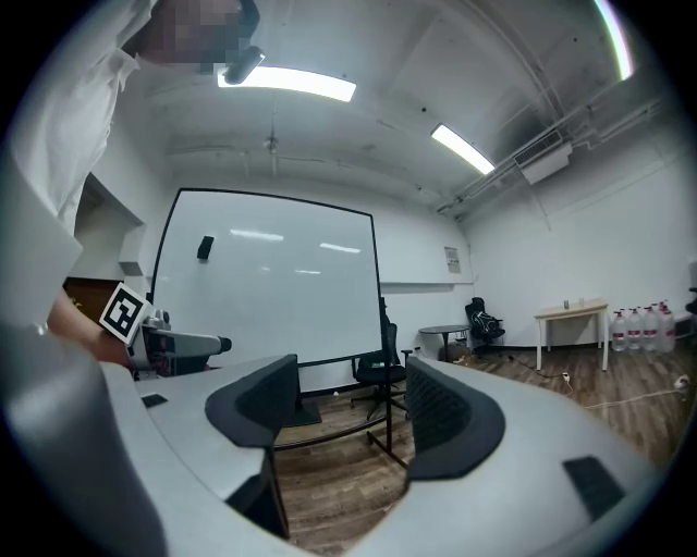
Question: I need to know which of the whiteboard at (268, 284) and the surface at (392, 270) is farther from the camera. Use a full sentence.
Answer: When the whiteboard at (268, 284) and the surface at (392, 270) are compared by camera distance, the farther is the surface at (392, 270).

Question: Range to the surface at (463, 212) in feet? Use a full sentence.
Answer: The depth of the surface at (463, 212) is 11.4 feet.

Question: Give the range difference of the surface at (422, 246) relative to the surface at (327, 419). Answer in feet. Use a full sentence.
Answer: The additional distance from the camera to the surface at (422, 246), beyond the surface at (327, 419), is 5.0 feet.

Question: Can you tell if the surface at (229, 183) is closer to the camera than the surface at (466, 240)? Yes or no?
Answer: Yes.

